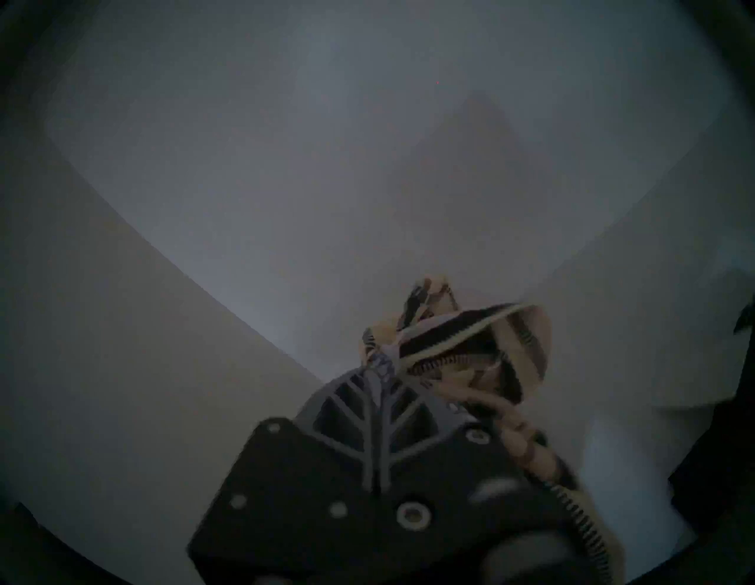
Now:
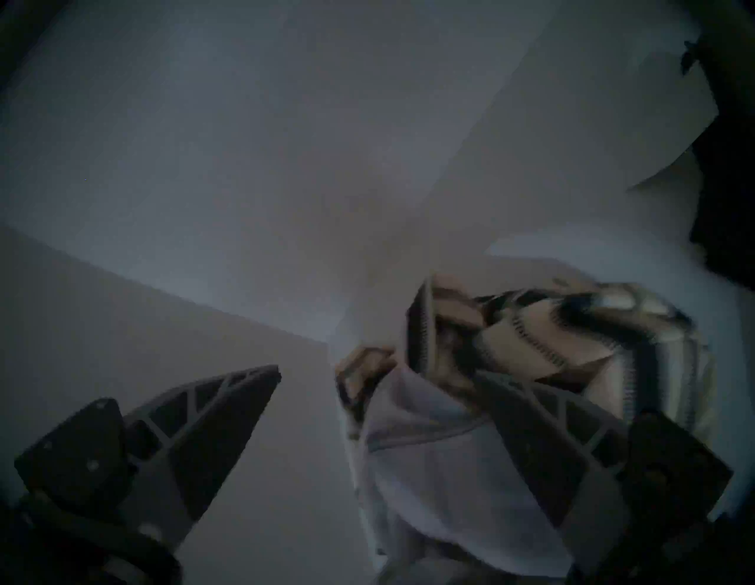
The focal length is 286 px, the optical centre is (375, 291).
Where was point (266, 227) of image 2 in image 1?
[345, 309]
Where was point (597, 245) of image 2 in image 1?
[601, 449]
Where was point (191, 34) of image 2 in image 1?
[333, 144]
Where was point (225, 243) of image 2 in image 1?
[309, 310]
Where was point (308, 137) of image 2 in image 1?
[401, 254]
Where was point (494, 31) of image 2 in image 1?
[593, 200]
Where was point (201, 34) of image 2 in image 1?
[341, 148]
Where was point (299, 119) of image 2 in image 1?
[399, 239]
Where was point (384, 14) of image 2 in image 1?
[497, 170]
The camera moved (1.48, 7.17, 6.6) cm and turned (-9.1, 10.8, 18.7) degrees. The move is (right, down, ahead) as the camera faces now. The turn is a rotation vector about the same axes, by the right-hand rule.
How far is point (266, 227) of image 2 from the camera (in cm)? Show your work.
In image 1: (345, 309)
Lens distortion: small
With the camera's turn undone = (345, 309) rotated by (9.1, -10.8, -18.7) degrees = (290, 282)
Parallax in y = 282 - 227 = 55 px
Pixels from centre = 282 - 291 = -9 px
Depth = (focal length · move down - pixels from centre · move ahead) / parallax = (286 · 7.17 - (-9) · 6.6) / 55 = (2050.62 - (-59.4)) / 55 = 2110.02 / 55 = 38.4 cm
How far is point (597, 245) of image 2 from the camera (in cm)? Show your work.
In image 1: (601, 449)
Lens distortion: too large to triangulate
Depth ≈ 19.6 cm
